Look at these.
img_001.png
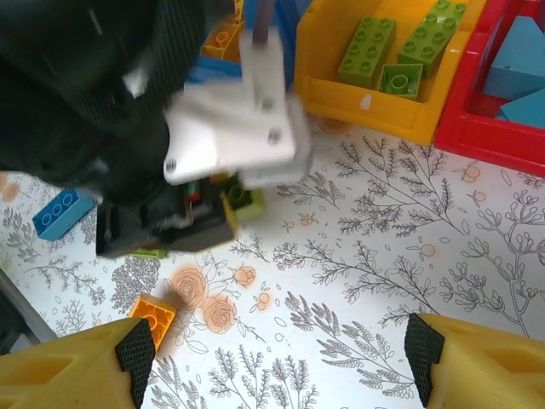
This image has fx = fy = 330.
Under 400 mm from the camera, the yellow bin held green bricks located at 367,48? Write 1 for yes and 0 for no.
1
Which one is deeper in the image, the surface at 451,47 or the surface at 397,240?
The surface at 397,240
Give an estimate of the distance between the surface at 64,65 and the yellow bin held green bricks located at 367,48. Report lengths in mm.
261 mm
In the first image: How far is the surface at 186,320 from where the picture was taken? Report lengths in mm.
286 mm
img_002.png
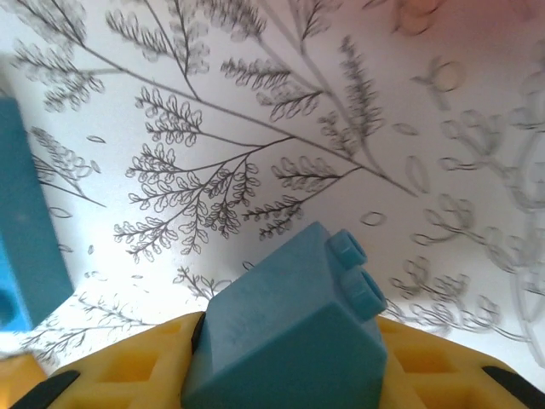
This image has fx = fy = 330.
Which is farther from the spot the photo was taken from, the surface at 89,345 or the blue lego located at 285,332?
The surface at 89,345
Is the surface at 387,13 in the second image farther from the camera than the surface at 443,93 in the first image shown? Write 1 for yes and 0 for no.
0
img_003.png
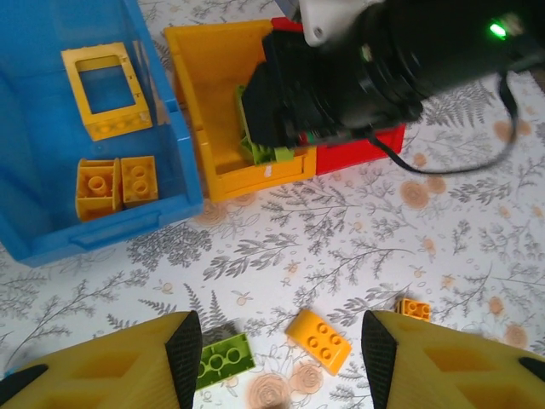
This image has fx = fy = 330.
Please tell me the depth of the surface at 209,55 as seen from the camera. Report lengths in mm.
379 mm
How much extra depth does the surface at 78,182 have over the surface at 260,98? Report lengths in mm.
67 mm
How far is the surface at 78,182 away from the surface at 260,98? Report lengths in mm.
186 mm
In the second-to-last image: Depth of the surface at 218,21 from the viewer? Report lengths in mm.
83 mm
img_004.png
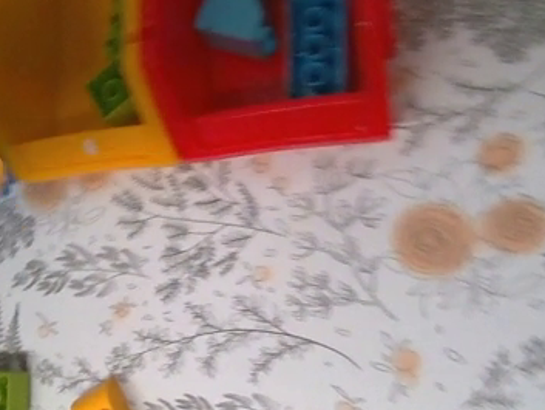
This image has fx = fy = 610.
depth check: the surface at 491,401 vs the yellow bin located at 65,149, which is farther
The yellow bin located at 65,149
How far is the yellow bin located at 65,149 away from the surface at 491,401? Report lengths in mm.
278 mm
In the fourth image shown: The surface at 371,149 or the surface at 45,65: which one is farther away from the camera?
The surface at 45,65
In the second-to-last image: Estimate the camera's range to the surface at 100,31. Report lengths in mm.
355 mm
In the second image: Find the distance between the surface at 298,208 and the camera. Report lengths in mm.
97 mm
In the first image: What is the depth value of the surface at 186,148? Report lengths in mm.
170 mm
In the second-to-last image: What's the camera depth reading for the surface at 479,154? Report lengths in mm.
478 mm
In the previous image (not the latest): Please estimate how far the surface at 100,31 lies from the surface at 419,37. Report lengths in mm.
349 mm
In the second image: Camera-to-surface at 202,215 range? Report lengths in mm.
99 mm
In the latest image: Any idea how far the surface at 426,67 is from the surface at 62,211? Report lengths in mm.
249 mm
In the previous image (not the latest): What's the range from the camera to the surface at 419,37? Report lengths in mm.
143 mm
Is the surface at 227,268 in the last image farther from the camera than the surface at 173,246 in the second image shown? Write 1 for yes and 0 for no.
1
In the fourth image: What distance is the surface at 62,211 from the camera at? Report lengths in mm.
407 mm
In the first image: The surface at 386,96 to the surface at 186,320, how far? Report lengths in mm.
244 mm
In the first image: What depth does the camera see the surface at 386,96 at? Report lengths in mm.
245 mm
